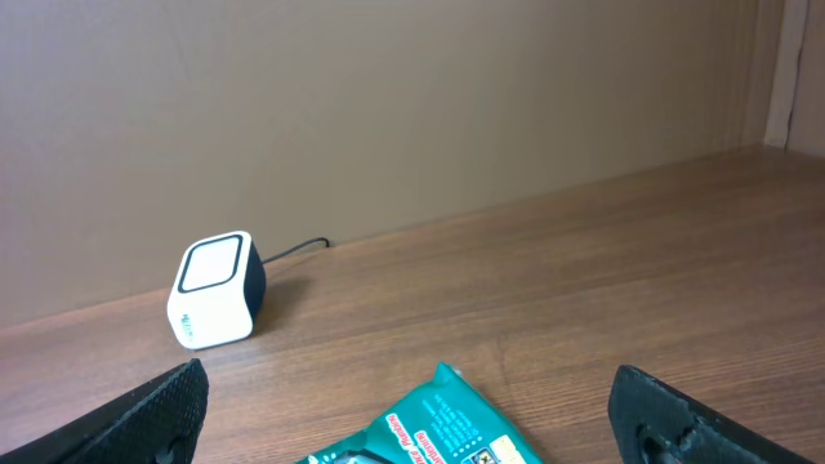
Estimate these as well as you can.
Aim at the package image vertical direction:
down
the package horizontal offset from tool tip:
right 0.8 inches
measured depth of the package:
10.6 inches
